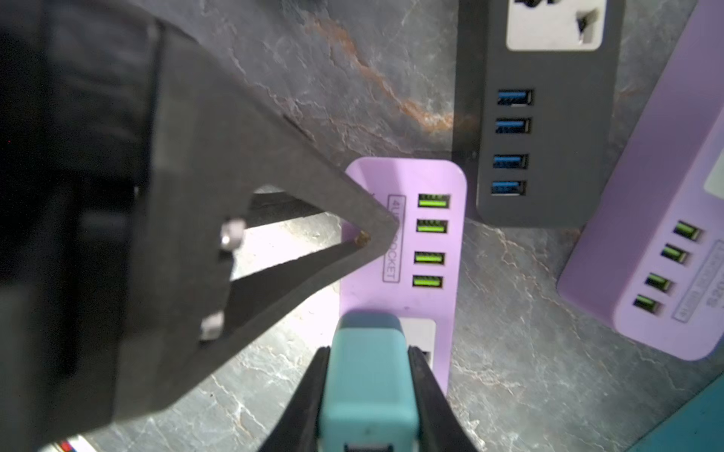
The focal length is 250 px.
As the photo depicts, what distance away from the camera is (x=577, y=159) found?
9.7 centimetres

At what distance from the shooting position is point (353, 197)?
7.0cm

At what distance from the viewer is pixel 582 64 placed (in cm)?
9.2

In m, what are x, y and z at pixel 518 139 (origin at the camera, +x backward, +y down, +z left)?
(-0.096, -0.028, -0.058)

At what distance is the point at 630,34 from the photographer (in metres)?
0.118

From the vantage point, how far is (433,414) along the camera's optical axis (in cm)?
6.3

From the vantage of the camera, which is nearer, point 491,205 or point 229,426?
point 491,205

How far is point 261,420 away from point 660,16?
0.284 metres

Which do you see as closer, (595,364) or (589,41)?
(589,41)

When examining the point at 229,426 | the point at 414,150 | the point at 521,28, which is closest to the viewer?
the point at 521,28

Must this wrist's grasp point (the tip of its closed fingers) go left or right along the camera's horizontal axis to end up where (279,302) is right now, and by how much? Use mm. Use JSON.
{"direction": "left", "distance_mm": 22}

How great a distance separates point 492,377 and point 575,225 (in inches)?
3.72

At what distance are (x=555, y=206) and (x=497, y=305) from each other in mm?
62

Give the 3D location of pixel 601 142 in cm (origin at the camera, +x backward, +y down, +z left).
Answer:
(-9.6, -2.7, -8.9)

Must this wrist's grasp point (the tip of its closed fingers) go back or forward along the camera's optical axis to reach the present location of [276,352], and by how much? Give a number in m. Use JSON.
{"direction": "forward", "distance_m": 0.050}

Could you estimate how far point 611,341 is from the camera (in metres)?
0.141

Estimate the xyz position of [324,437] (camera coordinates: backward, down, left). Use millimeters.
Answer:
(-63, 51, 10)

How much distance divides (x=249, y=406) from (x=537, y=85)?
207mm

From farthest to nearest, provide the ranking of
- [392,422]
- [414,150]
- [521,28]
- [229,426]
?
1. [229,426]
2. [414,150]
3. [521,28]
4. [392,422]

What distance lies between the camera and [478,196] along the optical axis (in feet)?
0.325

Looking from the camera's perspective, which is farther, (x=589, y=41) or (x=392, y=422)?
(x=589, y=41)

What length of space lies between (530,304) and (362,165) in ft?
0.387

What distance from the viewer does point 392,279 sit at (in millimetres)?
103

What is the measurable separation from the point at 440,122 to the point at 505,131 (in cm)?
3.5

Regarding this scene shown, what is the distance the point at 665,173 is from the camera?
4.13 inches

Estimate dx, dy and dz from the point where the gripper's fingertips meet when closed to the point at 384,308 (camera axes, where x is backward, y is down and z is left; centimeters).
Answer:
(-1.0, -1.5, -0.9)

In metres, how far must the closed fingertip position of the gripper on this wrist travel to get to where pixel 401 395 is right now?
0.030
